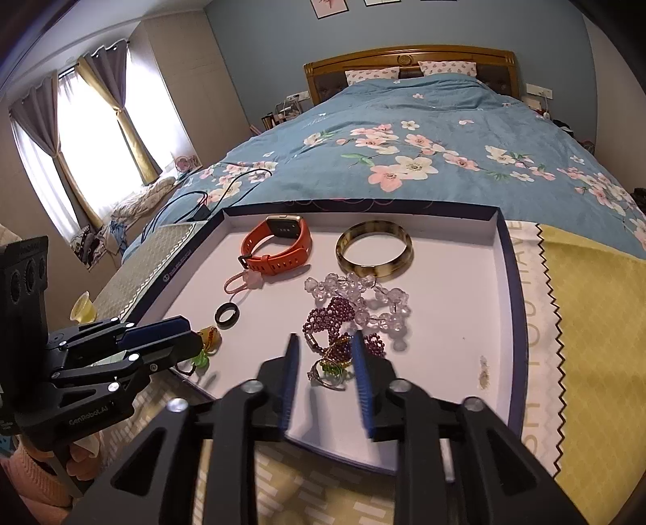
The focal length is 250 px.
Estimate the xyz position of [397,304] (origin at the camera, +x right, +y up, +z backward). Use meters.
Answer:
(0.045, -0.015, -0.148)

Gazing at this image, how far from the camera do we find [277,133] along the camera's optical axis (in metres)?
1.055

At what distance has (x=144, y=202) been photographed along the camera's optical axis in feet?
5.318

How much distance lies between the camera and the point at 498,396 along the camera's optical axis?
0.323 ft

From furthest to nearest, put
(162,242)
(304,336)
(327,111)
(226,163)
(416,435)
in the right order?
(327,111), (226,163), (162,242), (304,336), (416,435)

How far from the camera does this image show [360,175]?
1.366 feet

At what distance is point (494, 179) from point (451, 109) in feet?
2.892

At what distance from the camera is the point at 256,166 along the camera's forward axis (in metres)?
0.846

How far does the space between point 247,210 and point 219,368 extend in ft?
0.593

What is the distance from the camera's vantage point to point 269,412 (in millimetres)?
70

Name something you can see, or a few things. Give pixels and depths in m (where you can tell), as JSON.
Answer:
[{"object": "orange watch", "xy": [279, 242], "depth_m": 0.243}, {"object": "small stain", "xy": [483, 372], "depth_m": 0.112}, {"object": "purple bead bracelet", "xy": [331, 319]}, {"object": "silver ring", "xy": [327, 374]}]

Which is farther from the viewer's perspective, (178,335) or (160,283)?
(160,283)

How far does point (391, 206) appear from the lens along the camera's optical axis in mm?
198

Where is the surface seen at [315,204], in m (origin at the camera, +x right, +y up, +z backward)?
(-0.008, 0.071, -0.228)

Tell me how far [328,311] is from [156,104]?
2.799 m

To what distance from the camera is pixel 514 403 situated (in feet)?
0.253

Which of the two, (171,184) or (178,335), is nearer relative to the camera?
(178,335)

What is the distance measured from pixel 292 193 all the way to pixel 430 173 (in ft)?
0.874
